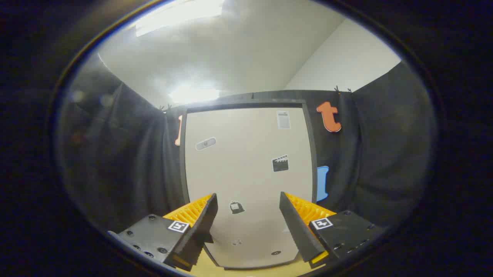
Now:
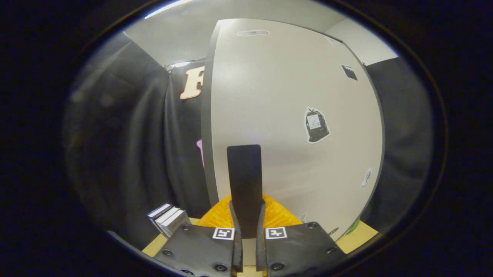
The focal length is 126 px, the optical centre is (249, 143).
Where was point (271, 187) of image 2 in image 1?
[219, 230]
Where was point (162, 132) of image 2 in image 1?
[163, 171]
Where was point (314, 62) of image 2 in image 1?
[245, 168]
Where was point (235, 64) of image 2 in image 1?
[196, 177]
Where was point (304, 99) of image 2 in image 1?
[231, 197]
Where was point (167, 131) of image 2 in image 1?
[167, 171]
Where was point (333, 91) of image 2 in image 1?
[253, 189]
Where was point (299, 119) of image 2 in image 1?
[228, 207]
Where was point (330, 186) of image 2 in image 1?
[252, 233]
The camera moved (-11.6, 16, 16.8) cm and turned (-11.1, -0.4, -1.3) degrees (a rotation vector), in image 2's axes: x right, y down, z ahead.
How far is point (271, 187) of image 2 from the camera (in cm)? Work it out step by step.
In image 1: (219, 230)
Lens distortion: too large to triangulate
Estimated depth ≈ 14.5 cm
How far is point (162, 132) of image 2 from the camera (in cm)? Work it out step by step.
In image 1: (163, 171)
Lens distortion: too large to triangulate
Estimated depth ≈ 66.4 cm
